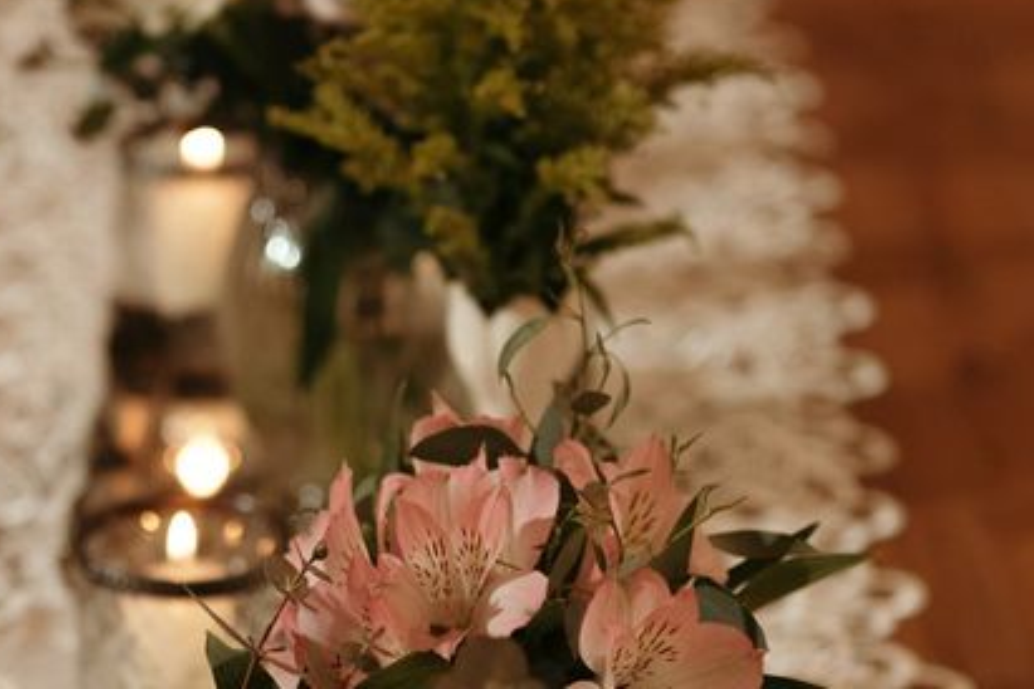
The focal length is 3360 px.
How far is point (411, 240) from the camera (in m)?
1.30
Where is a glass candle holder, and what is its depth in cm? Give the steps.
Position in the image: (172, 285)
Endpoints: (142, 461), (200, 129)
Apparent size = √((200 − 142)² + (461 − 129)²) = 337 px
True size ≈ 14.3 cm
Distance from the camera = focal length × true size / apparent size = 3360 × 14.3 / 337 = 142.6 cm
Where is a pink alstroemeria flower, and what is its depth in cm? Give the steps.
Position in the image: (464, 551)
Endpoints: (398, 652), (522, 458)
Apparent size = √((522 − 398)² + (652 − 458)²) = 230 px
True size ≈ 7.0 cm
Distance from the camera = focal length × true size / apparent size = 3360 × 7.0 / 230 = 102.3 cm
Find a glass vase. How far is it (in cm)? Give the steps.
Position in the image: (353, 363)
Endpoints: (267, 174), (371, 471)
Apparent size = √((371 − 267)² + (471 − 174)²) = 315 px
True size ≈ 12.6 cm
Distance from the camera = focal length × true size / apparent size = 3360 × 12.6 / 315 = 134.4 cm
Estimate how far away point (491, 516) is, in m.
1.02
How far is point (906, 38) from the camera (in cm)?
171.9
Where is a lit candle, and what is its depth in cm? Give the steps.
Position in the image: (189, 220)
Endpoints: (177, 318), (202, 129)
Apparent size = √((202 − 177)² + (318 − 129)²) = 191 px
True size ≈ 8.1 cm
Distance from the camera = focal length × true size / apparent size = 3360 × 8.1 / 191 = 142.5 cm
